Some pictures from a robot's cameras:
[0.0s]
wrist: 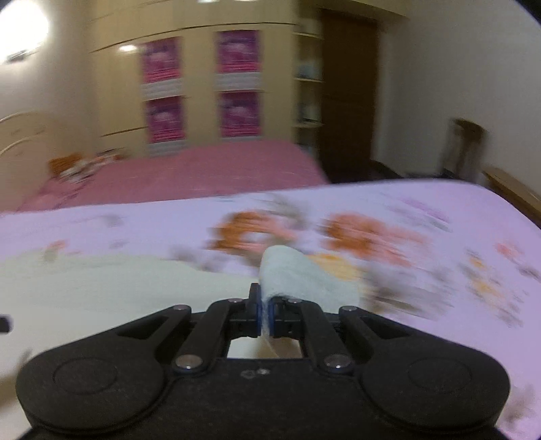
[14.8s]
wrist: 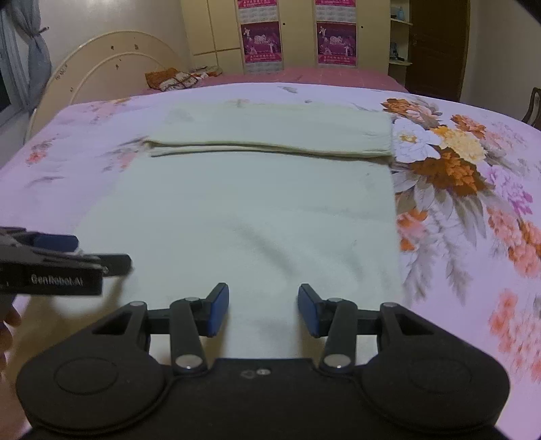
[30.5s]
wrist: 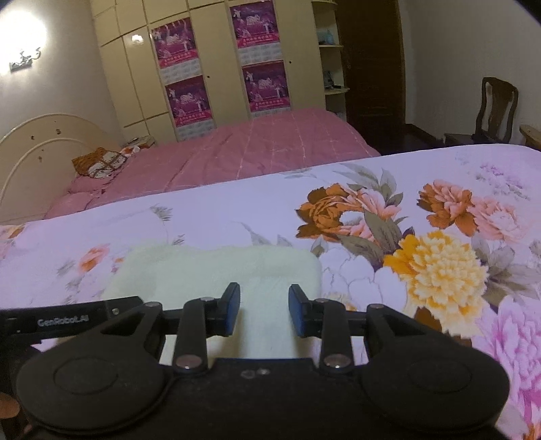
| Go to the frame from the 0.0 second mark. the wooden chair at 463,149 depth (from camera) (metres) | 1.53 |
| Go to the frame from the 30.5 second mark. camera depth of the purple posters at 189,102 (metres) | 2.08 |
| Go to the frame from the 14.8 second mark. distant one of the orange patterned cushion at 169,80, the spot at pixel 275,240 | orange patterned cushion at 169,80 |
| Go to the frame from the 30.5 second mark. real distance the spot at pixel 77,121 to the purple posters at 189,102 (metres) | 1.06 |
